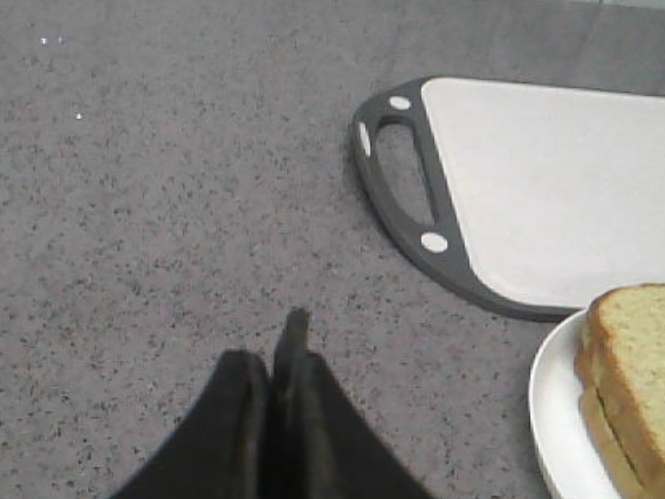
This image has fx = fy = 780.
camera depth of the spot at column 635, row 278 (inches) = 17.8
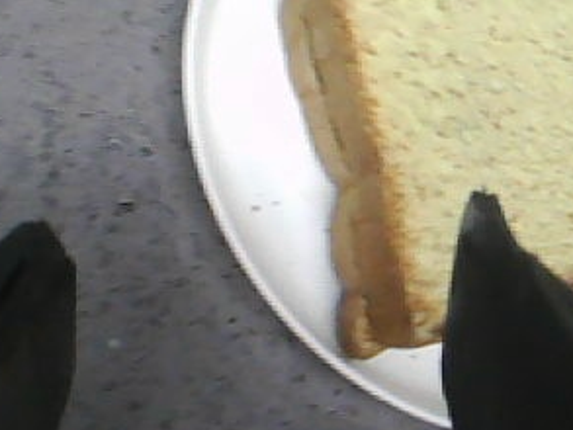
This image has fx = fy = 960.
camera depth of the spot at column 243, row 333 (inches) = 9.7
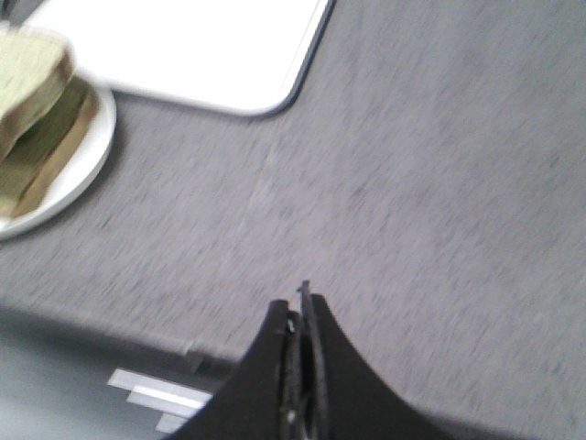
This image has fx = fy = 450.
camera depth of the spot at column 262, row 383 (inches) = 3.0
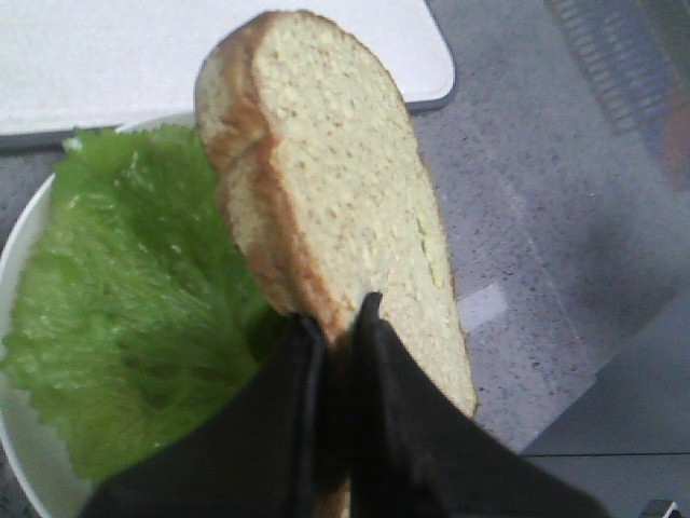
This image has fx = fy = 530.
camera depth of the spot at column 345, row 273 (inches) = 4.6
